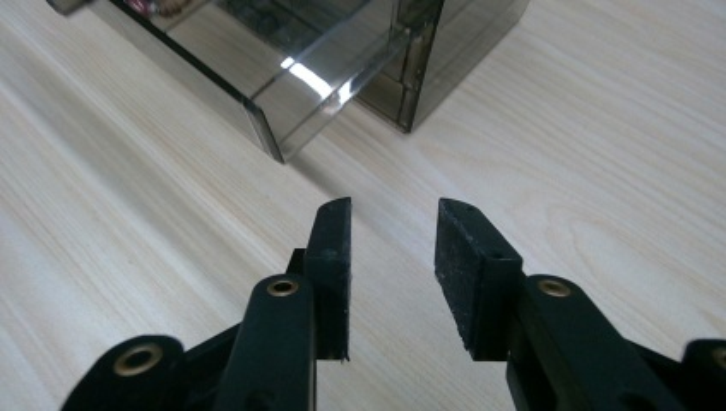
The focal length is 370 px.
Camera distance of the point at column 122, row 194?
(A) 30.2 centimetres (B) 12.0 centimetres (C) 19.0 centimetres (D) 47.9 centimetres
(C) 19.0 centimetres

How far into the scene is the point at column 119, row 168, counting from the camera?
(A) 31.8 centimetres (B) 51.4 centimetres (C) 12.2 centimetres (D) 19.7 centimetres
(D) 19.7 centimetres

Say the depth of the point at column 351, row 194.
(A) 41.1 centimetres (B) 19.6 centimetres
(B) 19.6 centimetres

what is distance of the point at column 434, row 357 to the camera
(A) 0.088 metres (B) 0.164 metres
(B) 0.164 metres

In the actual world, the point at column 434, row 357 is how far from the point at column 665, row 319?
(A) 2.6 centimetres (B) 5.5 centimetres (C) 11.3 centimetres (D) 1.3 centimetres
(C) 11.3 centimetres

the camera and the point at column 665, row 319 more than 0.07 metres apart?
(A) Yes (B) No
(A) Yes

